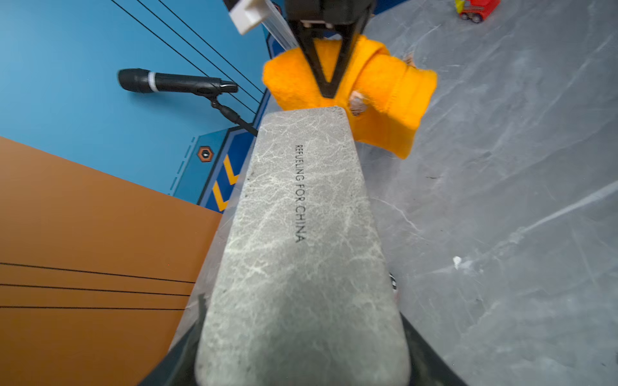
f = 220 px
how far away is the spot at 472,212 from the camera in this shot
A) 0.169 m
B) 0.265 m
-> B) 0.265 m
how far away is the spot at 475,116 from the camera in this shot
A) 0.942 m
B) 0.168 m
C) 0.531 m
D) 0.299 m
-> D) 0.299 m
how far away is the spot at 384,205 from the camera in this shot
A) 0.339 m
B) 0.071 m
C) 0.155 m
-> A) 0.339 m
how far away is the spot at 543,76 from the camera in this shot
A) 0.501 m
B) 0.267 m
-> B) 0.267 m
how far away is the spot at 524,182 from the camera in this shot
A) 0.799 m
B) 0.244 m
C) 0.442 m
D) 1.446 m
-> B) 0.244 m
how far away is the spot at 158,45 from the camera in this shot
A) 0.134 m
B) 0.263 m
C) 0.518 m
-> C) 0.518 m
